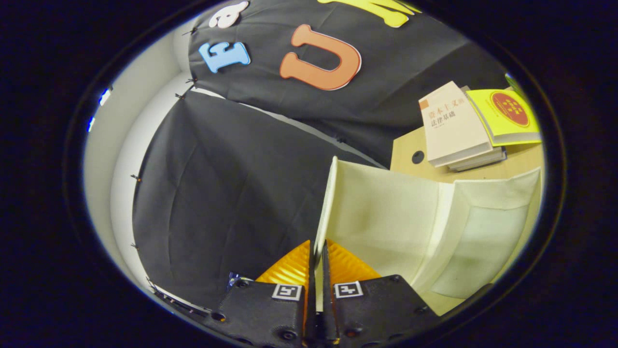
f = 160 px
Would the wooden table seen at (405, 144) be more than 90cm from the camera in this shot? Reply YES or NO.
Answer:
NO.
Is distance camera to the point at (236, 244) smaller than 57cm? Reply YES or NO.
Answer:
NO.
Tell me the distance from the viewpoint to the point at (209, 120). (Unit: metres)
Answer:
0.810m or so.
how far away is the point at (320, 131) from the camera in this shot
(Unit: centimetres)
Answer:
About 90.9cm.
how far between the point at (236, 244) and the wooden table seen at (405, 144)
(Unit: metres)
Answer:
I'd say 1.046m.
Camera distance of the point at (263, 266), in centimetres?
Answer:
Close to 78.6cm.
